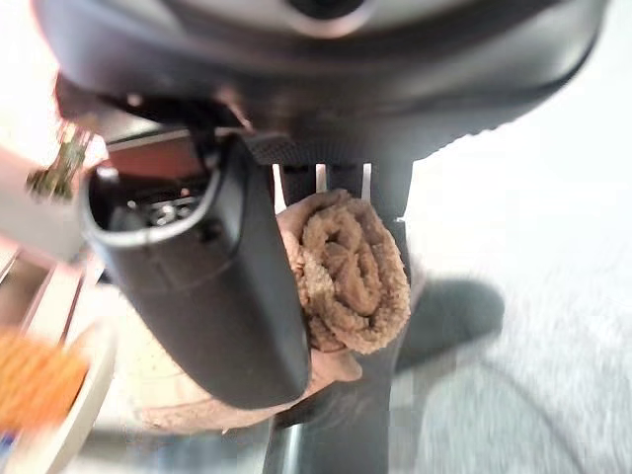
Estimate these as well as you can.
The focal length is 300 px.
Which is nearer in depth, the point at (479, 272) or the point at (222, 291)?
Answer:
the point at (222, 291)
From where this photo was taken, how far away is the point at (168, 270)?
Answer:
5.9 centimeters
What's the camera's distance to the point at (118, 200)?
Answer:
6.0 centimeters
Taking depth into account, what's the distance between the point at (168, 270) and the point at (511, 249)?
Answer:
51.3 centimeters
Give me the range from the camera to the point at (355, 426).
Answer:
17.0 centimeters
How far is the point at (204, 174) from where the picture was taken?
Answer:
6.0 centimeters
